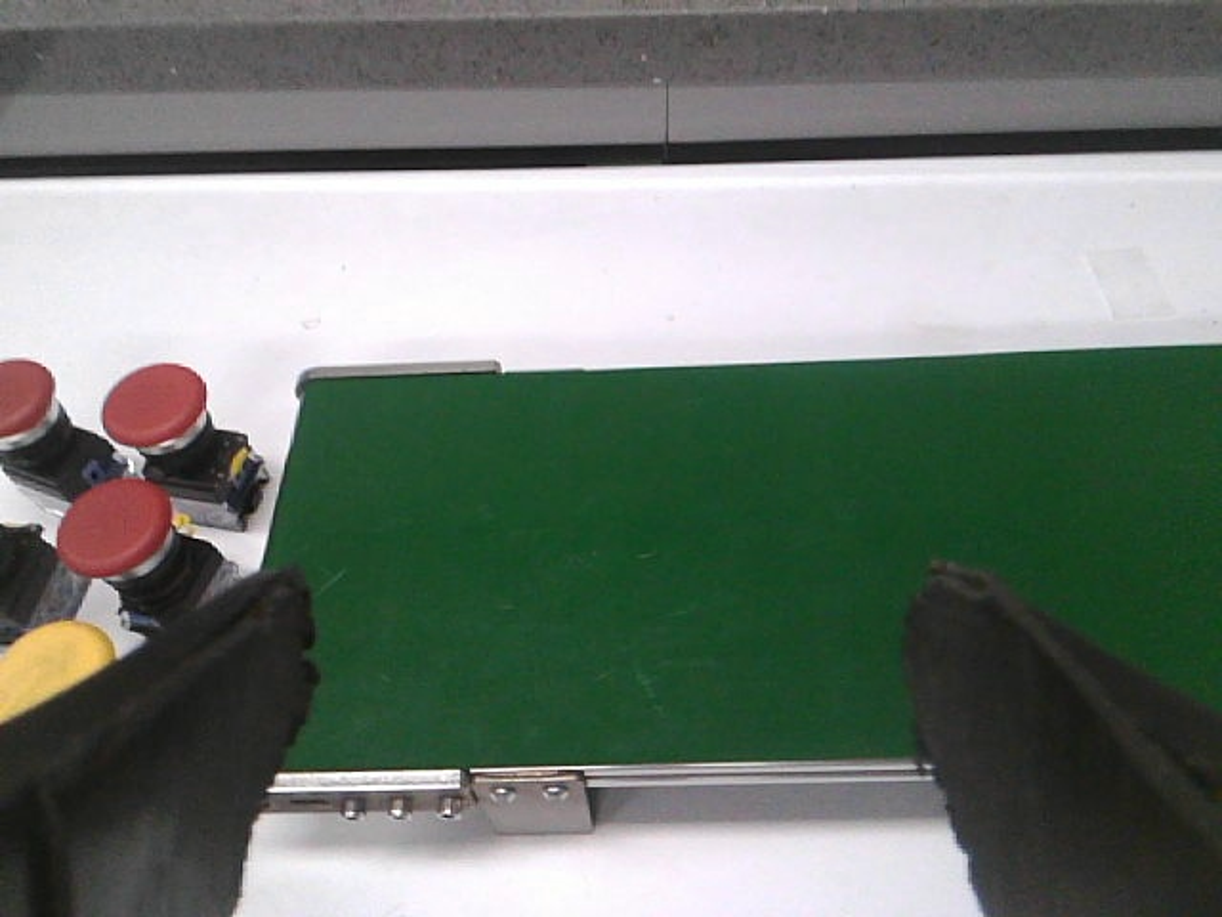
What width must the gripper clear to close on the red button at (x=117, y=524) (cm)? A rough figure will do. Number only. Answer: 4
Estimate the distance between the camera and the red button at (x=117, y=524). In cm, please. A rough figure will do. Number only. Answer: 32
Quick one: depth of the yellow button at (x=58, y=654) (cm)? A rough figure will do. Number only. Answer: 29
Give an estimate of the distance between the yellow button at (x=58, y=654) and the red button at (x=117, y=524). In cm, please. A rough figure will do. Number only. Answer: 5
